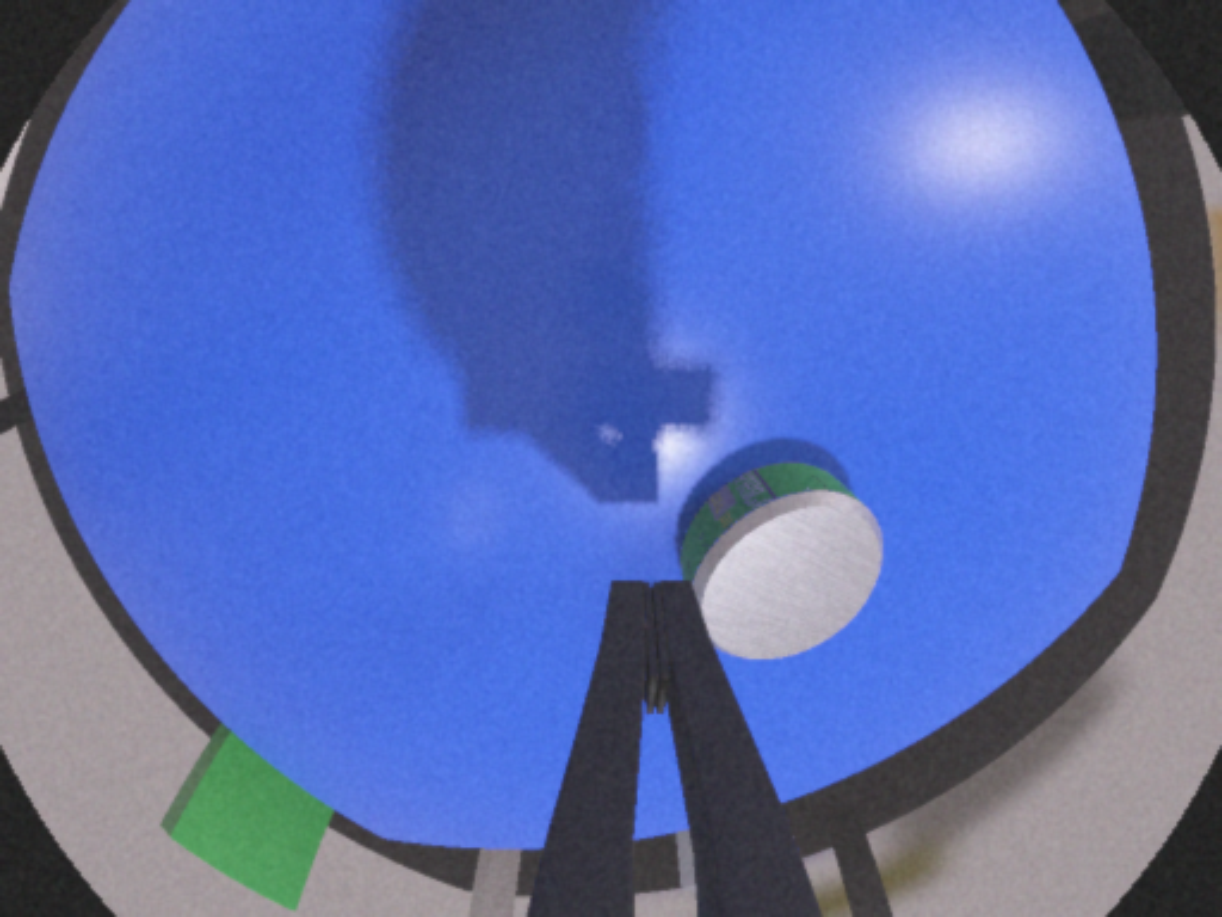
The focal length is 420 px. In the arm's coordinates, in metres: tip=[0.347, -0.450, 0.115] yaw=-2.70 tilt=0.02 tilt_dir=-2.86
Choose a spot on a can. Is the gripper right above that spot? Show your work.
Can: at (781, 559)
Where the gripper would land: (640, 517)
Gap right in the image ≈ 0.050 m
Gap up in the image ≈ 0.001 m
Image right, in the arm's axes = (cos(yaw), sin(yaw)) = (cos(-2.70), sin(-2.70)) = (-0.904, -0.427)
Image up, in the arm's axes = (-sin(yaw), cos(yaw)) = (0.427, -0.904)
Move = gap right × image right + gap up × image up = 0.050 × (-0.904, -0.427) + 0.001 × (0.427, -0.904) = (-0.045, -0.022) m
Target = tip + move = (0.347, -0.450) + (-0.045, -0.022) = (0.302, -0.472) m
Length of the move = √((-0.045)² + (-0.022)²) = 0.050 m
Lined up (within 0.02 m)? 0.050 ≥ 0.02, so no
